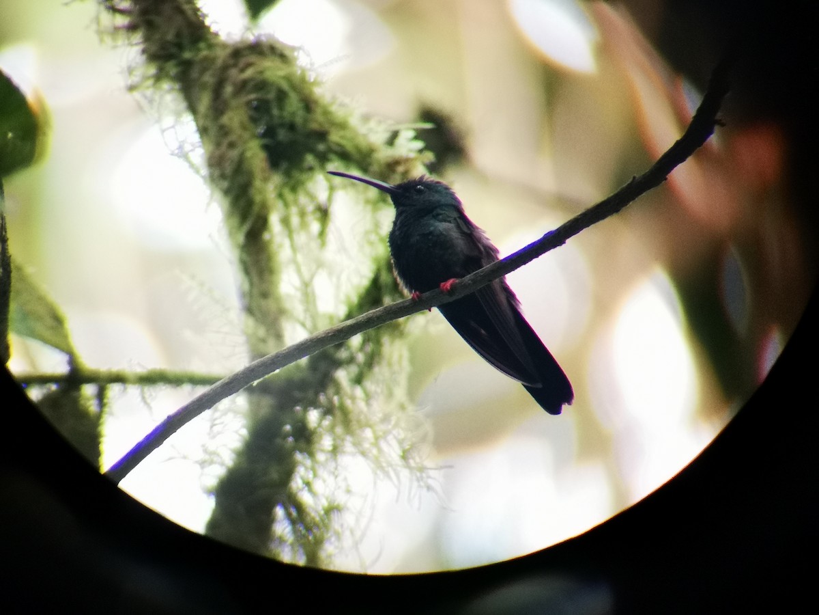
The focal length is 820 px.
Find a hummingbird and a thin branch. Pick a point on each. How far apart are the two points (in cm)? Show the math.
Hummingbird: at (451, 259), depth ~ 30.3 cm
Thin branch: at (439, 298), depth ~ 29.1 cm
Offset in the image plane ~ 1.5 cm
Depth offset = 30.3 - 29.1 = 1.2 cm
Straight-line distance = sqrt(offset in the image plane**2 + depth offset**2) = sqrt(1.5**2 + 1.2**2) = 1.9 cm
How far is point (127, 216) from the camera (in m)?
0.286
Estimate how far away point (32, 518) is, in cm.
29.8
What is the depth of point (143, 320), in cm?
28.6
